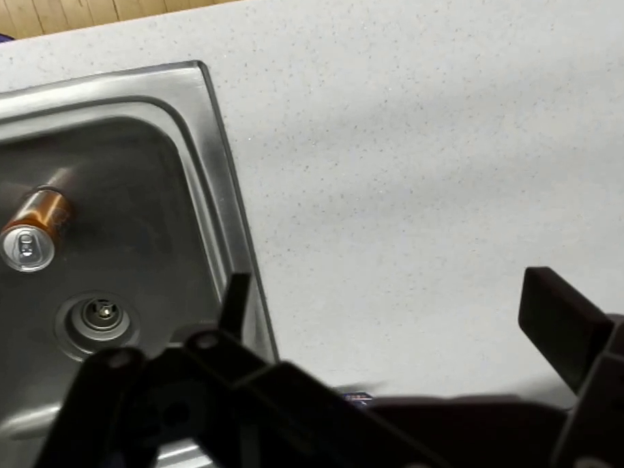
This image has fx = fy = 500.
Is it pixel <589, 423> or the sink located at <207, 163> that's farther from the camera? The sink located at <207, 163>.
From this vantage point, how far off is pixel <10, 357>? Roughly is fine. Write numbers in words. Sixty-seven centimetres.
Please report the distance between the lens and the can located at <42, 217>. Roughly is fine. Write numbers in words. Fifty-four centimetres.
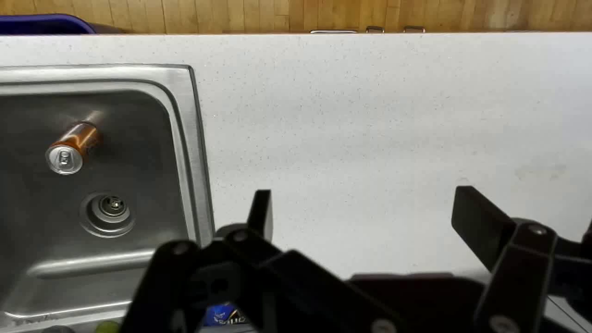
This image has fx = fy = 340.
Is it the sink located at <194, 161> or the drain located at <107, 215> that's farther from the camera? The drain.
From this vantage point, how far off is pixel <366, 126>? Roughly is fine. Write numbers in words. Sixty-two centimetres.
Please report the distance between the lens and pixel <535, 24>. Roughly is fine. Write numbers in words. One hundred fifty-seven centimetres.
